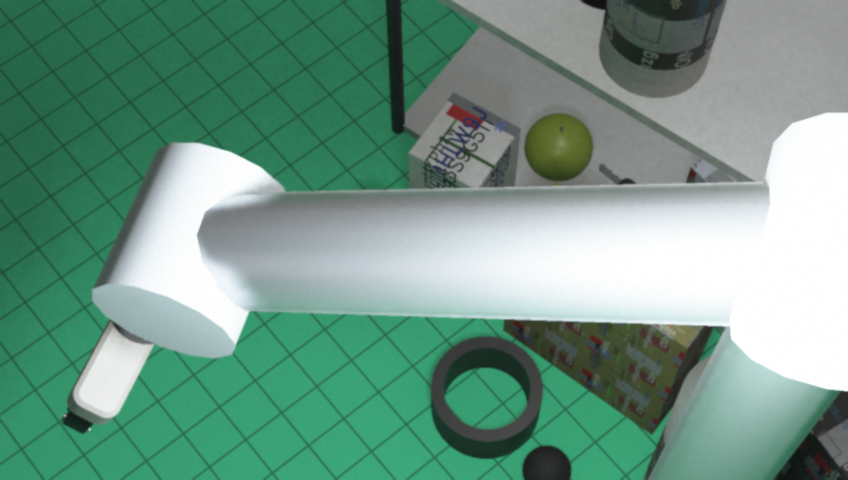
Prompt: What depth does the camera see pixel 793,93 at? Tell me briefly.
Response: Roughly 1.17 metres from the viewpoint.

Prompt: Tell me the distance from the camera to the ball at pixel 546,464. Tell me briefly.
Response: 1.26 metres.

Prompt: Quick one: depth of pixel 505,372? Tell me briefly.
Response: Approximately 1.34 metres.

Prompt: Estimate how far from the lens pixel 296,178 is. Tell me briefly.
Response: Roughly 1.44 metres.

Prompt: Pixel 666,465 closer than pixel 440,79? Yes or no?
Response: Yes.

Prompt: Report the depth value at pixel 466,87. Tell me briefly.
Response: Its depth is about 1.47 metres.

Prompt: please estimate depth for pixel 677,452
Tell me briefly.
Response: About 0.80 metres from the camera.

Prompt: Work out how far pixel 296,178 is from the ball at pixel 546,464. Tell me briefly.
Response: That's roughly 0.38 metres.

